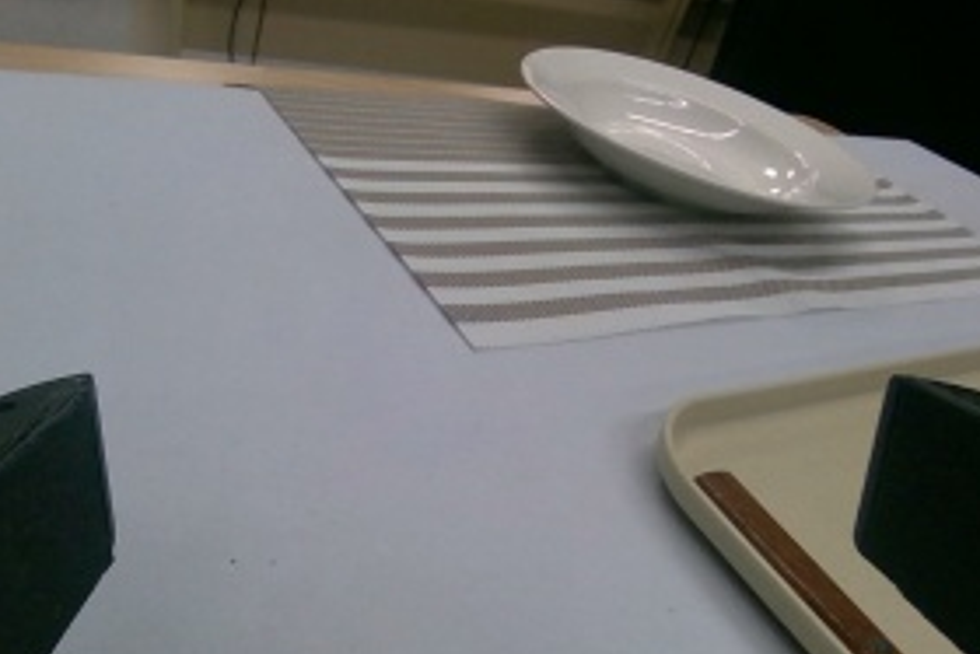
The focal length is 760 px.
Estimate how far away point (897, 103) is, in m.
1.210
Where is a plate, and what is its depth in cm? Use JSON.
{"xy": [708, 148], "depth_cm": 48.8}
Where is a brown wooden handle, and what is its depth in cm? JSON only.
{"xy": [750, 519], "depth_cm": 21.0}
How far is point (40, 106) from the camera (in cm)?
33.7
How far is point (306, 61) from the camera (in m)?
1.556
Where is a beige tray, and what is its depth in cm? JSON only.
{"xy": [785, 431], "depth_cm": 26.6}
